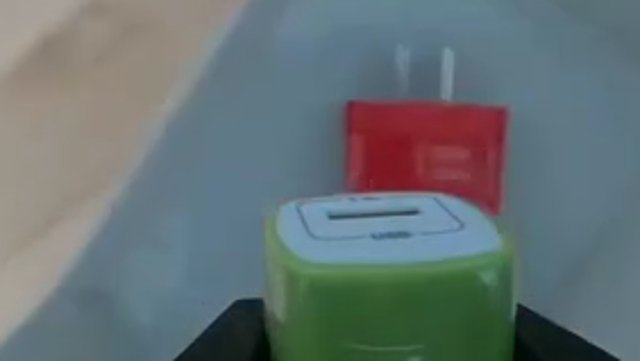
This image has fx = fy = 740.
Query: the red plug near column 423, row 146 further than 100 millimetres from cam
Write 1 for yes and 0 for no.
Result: 1
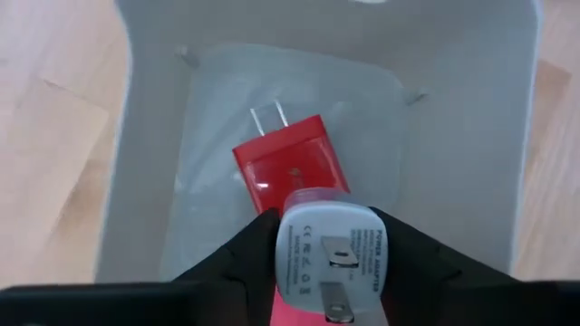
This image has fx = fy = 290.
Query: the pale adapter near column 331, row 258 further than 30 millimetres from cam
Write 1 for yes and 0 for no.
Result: 1
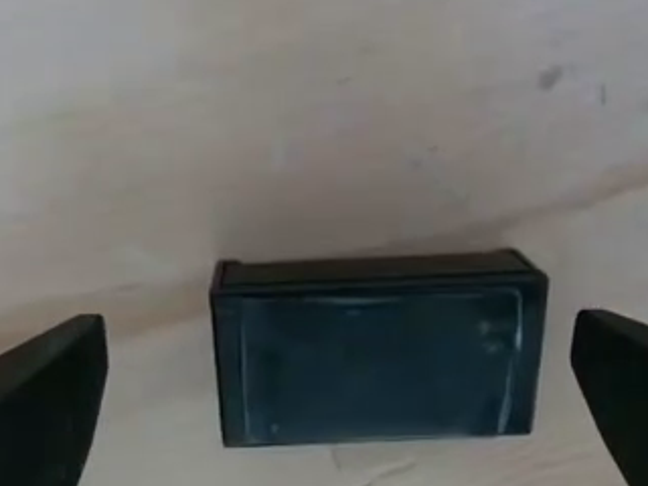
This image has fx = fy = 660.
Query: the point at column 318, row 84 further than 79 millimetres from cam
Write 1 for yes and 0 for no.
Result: 1
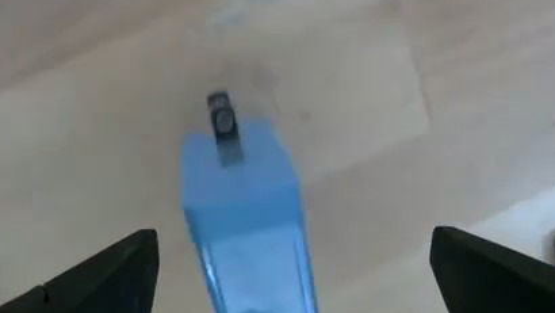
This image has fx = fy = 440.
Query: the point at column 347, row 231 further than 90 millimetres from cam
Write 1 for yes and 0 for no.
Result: 1
